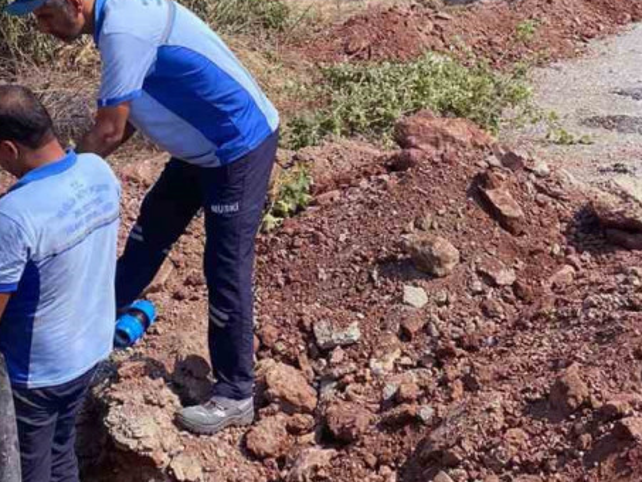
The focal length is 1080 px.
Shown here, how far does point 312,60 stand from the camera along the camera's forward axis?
8.49 metres

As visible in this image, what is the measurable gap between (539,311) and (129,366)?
67.4 inches

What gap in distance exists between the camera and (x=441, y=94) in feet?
23.2

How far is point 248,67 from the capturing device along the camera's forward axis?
7.84 metres

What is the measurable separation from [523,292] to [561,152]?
239 centimetres

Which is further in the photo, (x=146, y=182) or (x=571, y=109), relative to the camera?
(x=571, y=109)

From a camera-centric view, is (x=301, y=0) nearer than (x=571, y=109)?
No

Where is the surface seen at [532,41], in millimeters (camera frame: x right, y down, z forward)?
(1791, -1690, 9161)

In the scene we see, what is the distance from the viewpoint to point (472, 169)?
5113 mm

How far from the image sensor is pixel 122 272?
4.33m

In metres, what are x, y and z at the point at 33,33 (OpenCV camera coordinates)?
(-2.20, -1.59, 8.21)

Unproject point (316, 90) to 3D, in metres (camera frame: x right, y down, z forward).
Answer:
(-0.03, -1.08, 7.69)

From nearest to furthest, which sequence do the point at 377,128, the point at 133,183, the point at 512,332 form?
the point at 512,332 < the point at 133,183 < the point at 377,128

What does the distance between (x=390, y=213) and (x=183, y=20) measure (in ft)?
5.30

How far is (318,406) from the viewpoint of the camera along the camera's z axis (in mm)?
4399

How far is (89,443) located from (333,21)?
6294mm

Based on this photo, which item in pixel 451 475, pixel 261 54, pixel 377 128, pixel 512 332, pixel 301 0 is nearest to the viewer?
pixel 451 475

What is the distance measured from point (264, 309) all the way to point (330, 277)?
34 cm

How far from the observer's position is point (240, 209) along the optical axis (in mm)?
3931

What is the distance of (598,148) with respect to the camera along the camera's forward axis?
6851 millimetres

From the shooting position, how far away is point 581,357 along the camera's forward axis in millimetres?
3953

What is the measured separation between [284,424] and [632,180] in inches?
85.1

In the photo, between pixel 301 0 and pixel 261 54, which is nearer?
pixel 261 54
